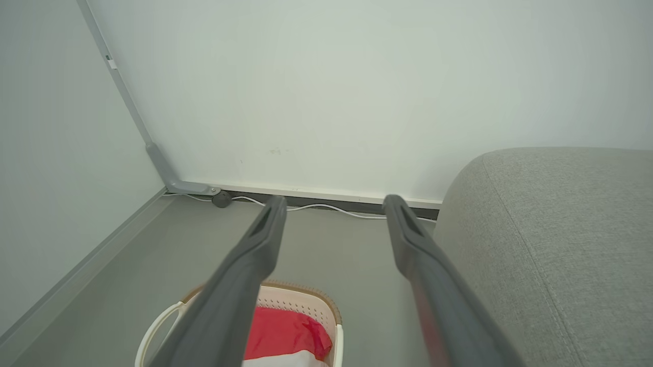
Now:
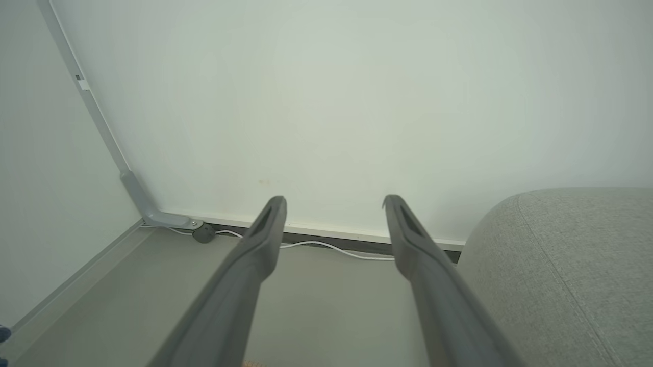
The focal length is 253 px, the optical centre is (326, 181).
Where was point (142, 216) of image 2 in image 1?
[165, 184]
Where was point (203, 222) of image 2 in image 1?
[220, 189]
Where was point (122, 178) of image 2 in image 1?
[147, 149]
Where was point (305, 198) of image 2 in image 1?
[312, 165]
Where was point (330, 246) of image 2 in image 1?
[334, 208]
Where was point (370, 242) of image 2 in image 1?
[369, 204]
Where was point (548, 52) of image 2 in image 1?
[516, 36]
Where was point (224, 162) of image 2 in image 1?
[240, 134]
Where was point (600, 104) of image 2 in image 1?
[559, 80]
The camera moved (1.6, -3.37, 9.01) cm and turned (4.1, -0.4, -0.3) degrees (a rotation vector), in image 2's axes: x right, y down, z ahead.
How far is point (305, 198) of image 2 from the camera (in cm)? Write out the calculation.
Same point in image 1: (312, 165)
Lens distortion: small
With the camera's turn undone = (312, 165) rotated by (-4.1, 0.4, 0.3) degrees = (314, 183)
Shift in y = 183 − 198 = -15 px
Pixels from centre = 183 − 181 = 2 px
Depth = (focal length × move down − pixels from centre × move ahead) ÷ shift = (253 × (-3.37) − 2 × 9.01) ÷ (-15) = (-852.61 − 18.02) ÷ (-15) = -870.63 ÷ (-15) = 58.0 cm
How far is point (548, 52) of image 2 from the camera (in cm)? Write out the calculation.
Same point in image 1: (516, 36)
Lens distortion: too large to triangulate
Depth by eye ≈ 34.2 cm
